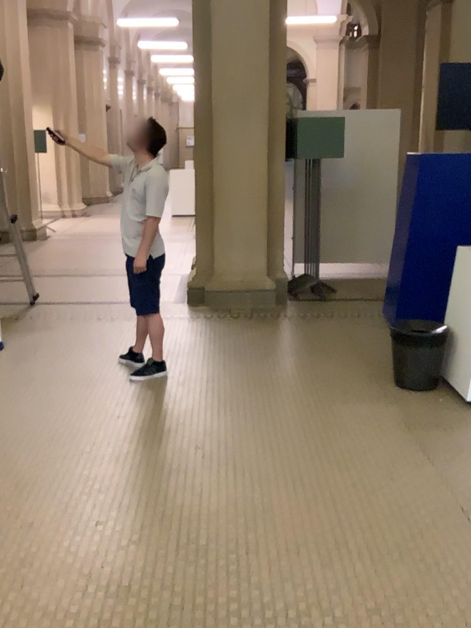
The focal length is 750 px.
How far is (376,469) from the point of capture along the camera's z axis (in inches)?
144

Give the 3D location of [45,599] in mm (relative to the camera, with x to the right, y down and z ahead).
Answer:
(-663, 996, 2620)

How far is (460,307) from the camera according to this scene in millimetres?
4819

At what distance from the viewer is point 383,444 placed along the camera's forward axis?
396cm

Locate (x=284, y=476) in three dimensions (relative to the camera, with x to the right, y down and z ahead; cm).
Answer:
(23, 78, 360)

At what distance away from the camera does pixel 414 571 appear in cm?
279

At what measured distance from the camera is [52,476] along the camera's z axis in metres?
3.59

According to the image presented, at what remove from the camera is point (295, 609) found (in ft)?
8.41

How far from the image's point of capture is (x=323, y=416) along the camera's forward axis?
4.38m

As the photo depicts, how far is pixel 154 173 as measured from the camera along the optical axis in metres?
4.81

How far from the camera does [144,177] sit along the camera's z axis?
189 inches

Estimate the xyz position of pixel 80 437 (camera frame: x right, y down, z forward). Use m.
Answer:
(-0.84, 0.67, 4.07)

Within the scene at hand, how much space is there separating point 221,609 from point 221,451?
136 cm
